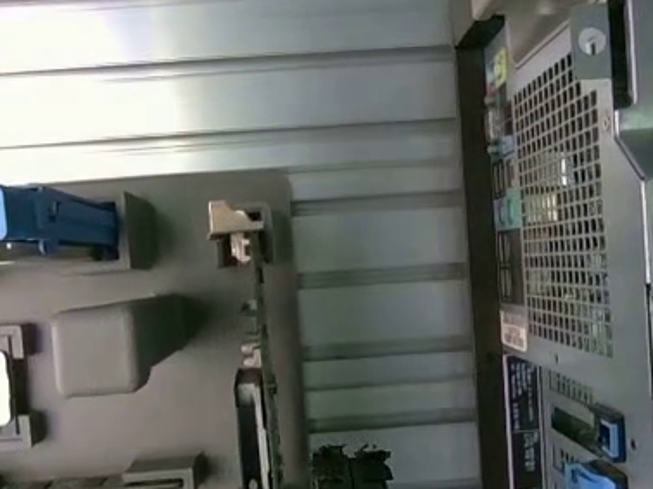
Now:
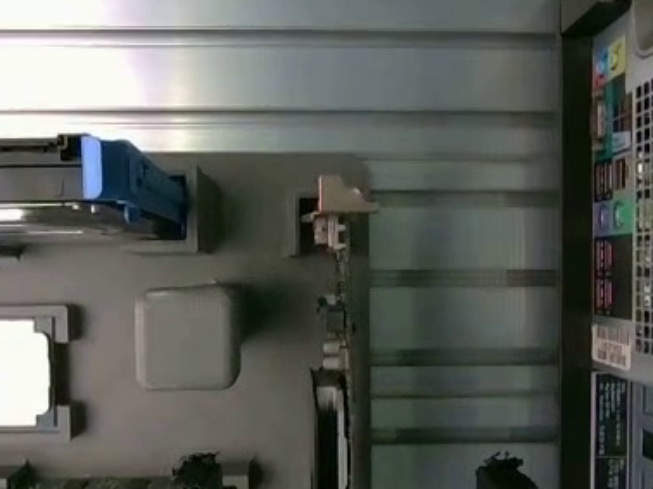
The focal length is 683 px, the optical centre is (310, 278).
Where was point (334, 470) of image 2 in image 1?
[256, 458]
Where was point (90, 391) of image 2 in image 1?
[48, 400]
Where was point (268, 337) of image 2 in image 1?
[206, 341]
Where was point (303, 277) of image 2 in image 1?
[232, 284]
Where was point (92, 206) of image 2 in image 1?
[7, 244]
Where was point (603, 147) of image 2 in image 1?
[497, 149]
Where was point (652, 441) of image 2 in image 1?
[558, 414]
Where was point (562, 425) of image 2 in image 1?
[478, 405]
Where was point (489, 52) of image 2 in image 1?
[393, 67]
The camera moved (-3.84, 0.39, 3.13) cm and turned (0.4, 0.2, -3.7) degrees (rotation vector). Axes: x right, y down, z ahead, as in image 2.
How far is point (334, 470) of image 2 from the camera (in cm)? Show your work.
In image 1: (256, 458)
Lens distortion: small
Corrected for the turn = (256, 458) rotated by (-0.4, -0.2, 3.7) degrees = (242, 459)
Parallax in x = 242 - 334 = -92 px
Pixels from centre = 242 - 310 = -68 px
Depth = (focal length × move right - pixels from centre × move ahead) / parallax = (683 × (-3.84) - (-68) × 3.13) / (-92) = (-2622.72 - (-212.84)) / (-92) = -2409.88 / (-92) = 26.2 cm
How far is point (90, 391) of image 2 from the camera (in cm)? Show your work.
In image 1: (48, 400)
Lens distortion: small
Corrected for the turn = (48, 400) rotated by (-0.4, -0.2, 3.7) degrees = (37, 388)
Parallax in x = 37 - 90 = -53 px
Pixels from centre = 37 - 310 = -273 px
Depth = (focal length × move right - pixels from centre × move ahead) / parallax = (683 × (-3.84) - (-273) × 3.13) / (-53) = (-2622.72 - (-854.49)) / (-53) = -1768.23 / (-53) = 33.4 cm
